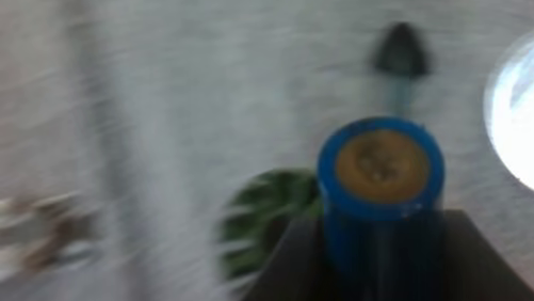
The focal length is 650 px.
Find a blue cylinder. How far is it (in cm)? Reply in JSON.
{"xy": [379, 167], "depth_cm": 7.8}
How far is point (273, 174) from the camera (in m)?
0.168
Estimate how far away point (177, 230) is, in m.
0.209
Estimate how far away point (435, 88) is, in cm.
20.1
